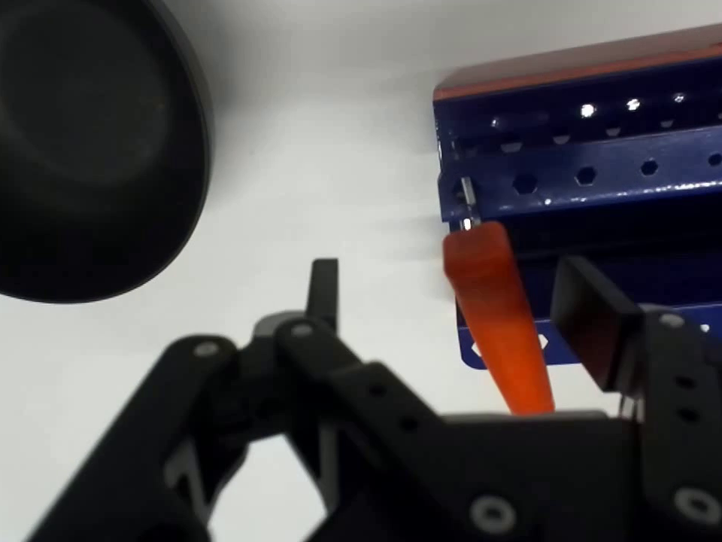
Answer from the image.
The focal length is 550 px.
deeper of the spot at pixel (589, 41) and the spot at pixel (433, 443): The spot at pixel (589, 41).
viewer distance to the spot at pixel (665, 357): 4.1 inches.
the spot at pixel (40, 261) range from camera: 10.9 inches.
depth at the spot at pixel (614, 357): 5.2 inches.
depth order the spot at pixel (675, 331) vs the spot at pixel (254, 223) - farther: The spot at pixel (254, 223).
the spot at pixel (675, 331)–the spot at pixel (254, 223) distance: 7.9 inches.
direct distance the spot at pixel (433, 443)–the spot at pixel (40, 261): 10.3 inches.
